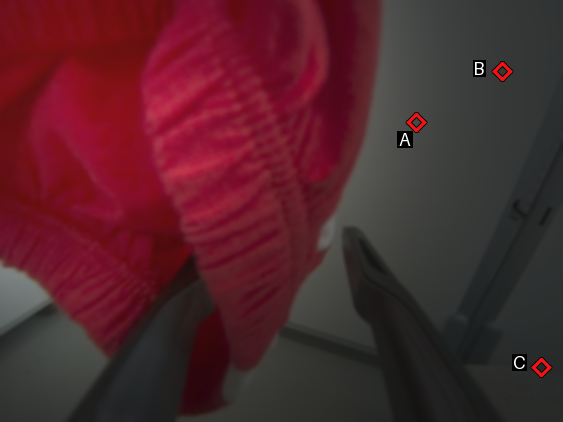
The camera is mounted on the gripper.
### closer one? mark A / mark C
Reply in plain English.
Of mark A and mark C, the one in front from the camera's view is mark A.

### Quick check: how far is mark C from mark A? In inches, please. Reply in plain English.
Mark C and mark A sit about 23.4 inches from each other.

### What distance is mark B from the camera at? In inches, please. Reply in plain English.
In this image, the depth of mark B is roughly 18.1 inches.

